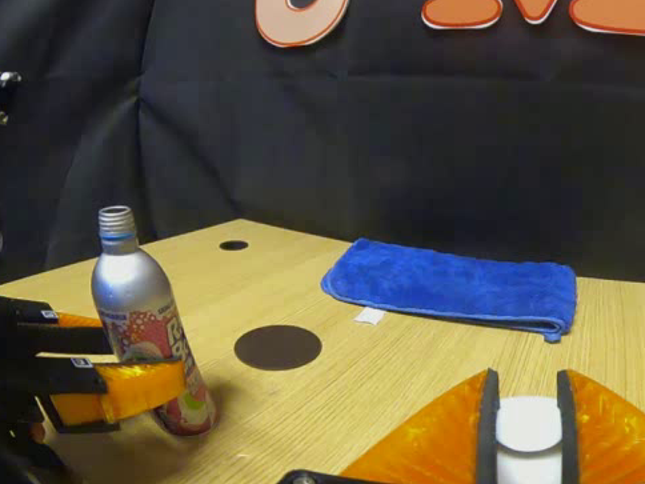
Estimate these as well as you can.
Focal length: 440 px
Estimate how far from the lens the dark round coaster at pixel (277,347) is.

0.487 m

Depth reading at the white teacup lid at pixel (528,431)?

0.104 m

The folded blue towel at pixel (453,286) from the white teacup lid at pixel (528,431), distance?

0.477 m

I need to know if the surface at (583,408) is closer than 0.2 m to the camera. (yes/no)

Yes

